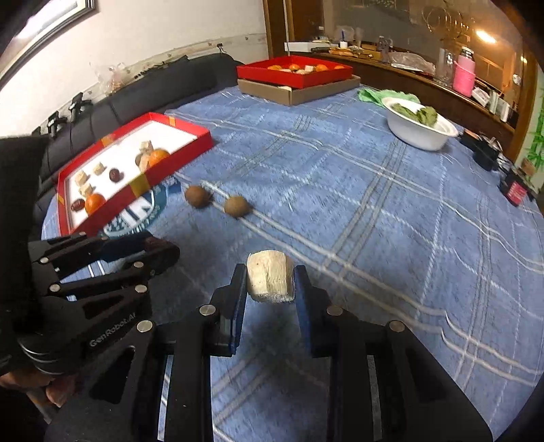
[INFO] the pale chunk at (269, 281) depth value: 10.1 centimeters.
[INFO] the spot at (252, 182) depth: 22.8 centimeters.
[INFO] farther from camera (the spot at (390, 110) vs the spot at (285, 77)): The spot at (285, 77).
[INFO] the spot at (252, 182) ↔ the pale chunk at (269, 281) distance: 14.8 centimeters.
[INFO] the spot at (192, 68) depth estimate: 96.4 centimeters.
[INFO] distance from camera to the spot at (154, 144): 32.0 centimeters.
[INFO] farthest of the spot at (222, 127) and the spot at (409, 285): The spot at (222, 127).
